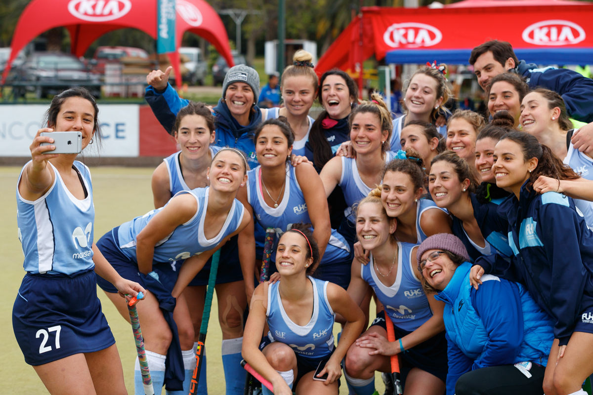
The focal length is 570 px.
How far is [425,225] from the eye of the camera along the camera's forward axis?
345cm

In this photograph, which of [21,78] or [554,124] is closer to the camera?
[554,124]

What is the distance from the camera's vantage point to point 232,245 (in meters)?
4.04

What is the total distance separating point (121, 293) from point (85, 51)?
21184 mm

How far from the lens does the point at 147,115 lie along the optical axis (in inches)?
468

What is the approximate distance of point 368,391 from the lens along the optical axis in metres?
3.48

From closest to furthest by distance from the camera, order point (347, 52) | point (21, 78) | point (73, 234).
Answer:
point (73, 234) < point (347, 52) < point (21, 78)

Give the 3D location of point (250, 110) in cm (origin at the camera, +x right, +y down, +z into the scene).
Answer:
(-36, -67, 434)

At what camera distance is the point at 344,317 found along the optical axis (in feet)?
11.3

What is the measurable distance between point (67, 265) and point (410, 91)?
2.78 m

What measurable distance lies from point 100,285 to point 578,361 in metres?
2.71

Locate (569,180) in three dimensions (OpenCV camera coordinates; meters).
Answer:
(1.31, -0.08, 2.71)

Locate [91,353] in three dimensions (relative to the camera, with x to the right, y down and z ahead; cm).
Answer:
(-103, 79, 285)

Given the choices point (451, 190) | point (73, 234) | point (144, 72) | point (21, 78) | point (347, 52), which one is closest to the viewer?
point (73, 234)

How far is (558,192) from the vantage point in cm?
265

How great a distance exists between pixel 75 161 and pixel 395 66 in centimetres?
1583

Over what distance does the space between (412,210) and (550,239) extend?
103 centimetres

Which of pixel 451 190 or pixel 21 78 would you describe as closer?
pixel 451 190

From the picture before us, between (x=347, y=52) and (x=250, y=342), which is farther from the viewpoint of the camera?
(x=347, y=52)

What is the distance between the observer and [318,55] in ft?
146

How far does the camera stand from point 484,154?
10.4ft

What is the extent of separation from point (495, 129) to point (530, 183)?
52cm

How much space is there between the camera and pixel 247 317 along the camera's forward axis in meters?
3.82
